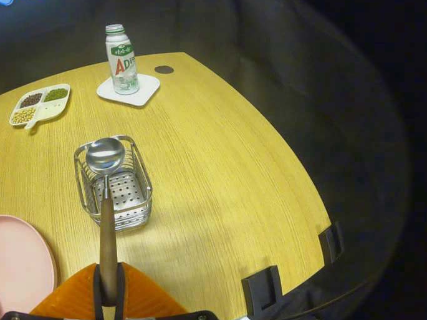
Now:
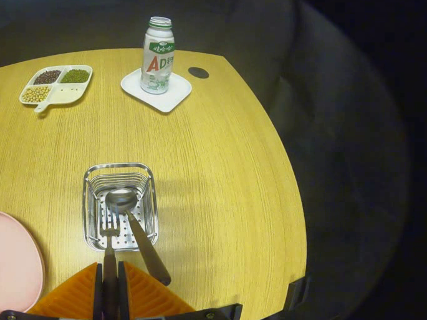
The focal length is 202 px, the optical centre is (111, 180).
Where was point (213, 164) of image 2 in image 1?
[196, 138]
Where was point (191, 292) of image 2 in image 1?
[212, 260]
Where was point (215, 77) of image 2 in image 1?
[180, 70]
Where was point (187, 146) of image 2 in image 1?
[168, 129]
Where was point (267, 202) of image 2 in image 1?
[261, 161]
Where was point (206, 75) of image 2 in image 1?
[171, 70]
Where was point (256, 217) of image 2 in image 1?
[254, 175]
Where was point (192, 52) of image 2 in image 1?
[155, 54]
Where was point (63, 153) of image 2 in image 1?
[56, 157]
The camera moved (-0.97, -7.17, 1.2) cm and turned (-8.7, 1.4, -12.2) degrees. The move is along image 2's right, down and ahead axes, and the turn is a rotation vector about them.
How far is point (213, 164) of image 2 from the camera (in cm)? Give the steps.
Same point in image 1: (196, 138)
Lens distortion: too large to triangulate
Estimated depth ≈ 31.8 cm
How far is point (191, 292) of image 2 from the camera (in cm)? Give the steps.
Same point in image 1: (212, 260)
Lens distortion: too large to triangulate
Estimated depth ≈ 22.9 cm
